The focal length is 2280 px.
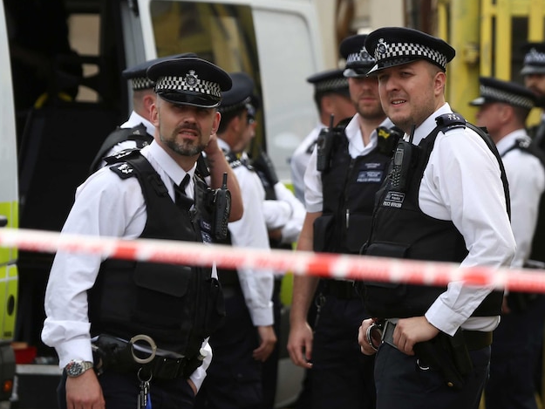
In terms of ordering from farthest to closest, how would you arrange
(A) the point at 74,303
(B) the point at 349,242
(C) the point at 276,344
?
(C) the point at 276,344 > (B) the point at 349,242 > (A) the point at 74,303

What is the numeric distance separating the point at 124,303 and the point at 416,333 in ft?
3.15

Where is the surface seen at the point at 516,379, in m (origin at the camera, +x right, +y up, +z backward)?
(1.29, -0.93, -12.02)

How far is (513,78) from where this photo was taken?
58.4 feet

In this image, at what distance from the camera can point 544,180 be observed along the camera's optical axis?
39.4 ft

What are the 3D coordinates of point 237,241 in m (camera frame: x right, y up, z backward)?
(-0.16, -0.16, -10.26)

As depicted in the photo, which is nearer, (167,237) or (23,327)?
(167,237)

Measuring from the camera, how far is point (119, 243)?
6774mm

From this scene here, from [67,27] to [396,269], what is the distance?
7886mm

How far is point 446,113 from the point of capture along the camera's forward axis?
770 cm

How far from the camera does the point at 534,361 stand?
12193 millimetres

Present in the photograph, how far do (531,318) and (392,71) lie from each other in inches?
181

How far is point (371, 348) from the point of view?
7.98 metres

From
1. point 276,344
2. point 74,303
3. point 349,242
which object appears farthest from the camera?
point 276,344

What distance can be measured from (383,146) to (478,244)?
7.52 feet

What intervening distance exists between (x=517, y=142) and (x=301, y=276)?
251 cm

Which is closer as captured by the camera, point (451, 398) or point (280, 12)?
point (451, 398)

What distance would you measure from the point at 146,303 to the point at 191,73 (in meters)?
0.88

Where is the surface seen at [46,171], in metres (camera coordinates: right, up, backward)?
(-1.23, 0.18, -12.46)

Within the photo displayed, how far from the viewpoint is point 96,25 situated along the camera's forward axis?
47.3 feet

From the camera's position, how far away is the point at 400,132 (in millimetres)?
9588

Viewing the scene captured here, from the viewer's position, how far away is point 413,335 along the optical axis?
7279 mm
